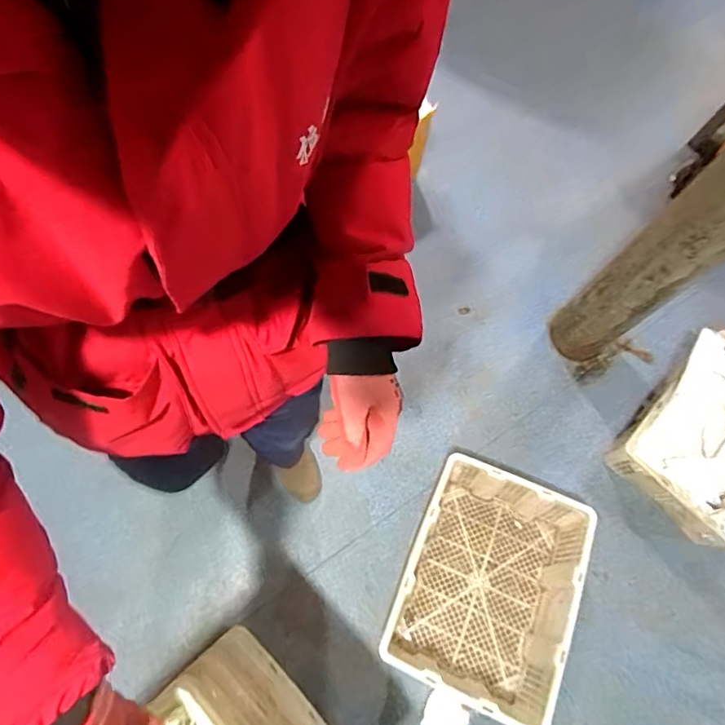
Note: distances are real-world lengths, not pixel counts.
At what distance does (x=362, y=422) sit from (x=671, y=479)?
1.061 metres

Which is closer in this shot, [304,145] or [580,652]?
[304,145]

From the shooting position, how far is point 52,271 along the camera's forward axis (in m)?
0.227

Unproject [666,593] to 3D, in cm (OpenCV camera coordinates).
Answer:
(74.4, 56.8, 124.7)

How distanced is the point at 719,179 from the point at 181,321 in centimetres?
94.4

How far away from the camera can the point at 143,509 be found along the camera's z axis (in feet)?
4.010

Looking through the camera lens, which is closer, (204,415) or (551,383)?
(204,415)

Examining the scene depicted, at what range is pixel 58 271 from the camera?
0.750 feet

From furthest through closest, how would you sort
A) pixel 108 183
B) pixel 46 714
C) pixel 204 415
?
pixel 204 415 → pixel 46 714 → pixel 108 183

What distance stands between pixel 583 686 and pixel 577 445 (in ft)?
1.865

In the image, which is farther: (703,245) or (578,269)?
(578,269)

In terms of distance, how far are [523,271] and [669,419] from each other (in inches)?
24.35

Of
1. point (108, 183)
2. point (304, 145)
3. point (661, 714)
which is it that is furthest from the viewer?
point (661, 714)

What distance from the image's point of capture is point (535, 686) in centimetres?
108.3

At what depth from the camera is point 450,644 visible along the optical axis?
3.747 ft

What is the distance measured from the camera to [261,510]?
49.40 inches

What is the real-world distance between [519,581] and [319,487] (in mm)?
530

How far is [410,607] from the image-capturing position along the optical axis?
3.856 feet

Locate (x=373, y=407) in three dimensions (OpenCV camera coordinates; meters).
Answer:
(0.009, 0.041, 0.451)

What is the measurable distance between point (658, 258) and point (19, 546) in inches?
46.81

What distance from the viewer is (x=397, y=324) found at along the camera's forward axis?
0.434 metres

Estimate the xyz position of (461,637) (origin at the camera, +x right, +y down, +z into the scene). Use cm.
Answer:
(22.5, 63.2, 114.6)

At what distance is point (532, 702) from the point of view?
3.507 ft
